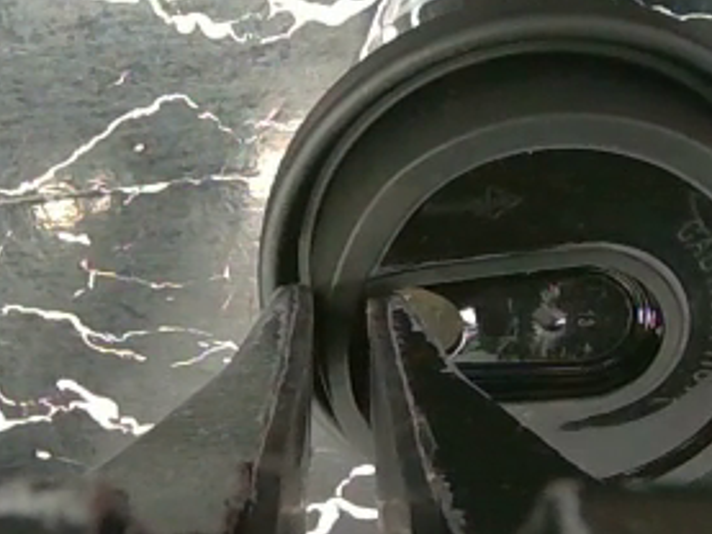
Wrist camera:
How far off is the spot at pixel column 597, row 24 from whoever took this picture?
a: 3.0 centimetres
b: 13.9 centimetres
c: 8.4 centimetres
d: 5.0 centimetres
b
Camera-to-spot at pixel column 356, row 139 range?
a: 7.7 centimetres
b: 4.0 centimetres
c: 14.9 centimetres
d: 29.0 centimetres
c
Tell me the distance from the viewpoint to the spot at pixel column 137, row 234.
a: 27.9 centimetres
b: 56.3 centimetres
a
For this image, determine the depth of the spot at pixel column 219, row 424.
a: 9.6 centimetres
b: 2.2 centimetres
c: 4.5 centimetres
a
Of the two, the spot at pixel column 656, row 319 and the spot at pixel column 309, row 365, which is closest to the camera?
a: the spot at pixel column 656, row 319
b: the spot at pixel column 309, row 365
b
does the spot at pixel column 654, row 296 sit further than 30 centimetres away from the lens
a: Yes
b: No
b
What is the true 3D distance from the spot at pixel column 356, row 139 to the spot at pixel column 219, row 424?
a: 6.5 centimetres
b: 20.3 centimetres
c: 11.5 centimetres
a
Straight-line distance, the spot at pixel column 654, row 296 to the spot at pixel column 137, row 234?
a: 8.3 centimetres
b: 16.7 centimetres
b
